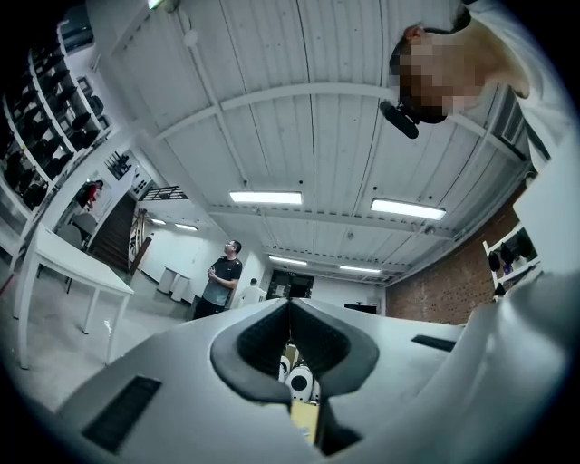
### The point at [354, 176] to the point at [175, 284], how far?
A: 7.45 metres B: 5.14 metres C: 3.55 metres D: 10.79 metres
B

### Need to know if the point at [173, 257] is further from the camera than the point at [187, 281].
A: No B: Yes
B

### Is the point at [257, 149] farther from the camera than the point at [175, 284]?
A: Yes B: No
B

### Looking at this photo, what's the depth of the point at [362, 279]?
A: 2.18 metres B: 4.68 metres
B

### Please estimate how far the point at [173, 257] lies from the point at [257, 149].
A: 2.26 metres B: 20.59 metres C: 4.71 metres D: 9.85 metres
C

